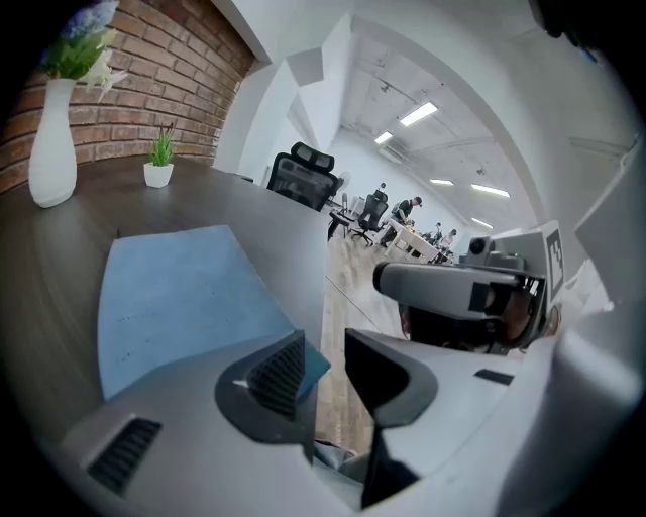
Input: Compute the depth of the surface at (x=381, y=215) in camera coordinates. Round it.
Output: Around 3.0 m
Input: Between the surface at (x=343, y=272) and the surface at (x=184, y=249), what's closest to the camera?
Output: The surface at (x=184, y=249)
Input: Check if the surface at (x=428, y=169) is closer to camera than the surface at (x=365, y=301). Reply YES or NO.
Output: NO
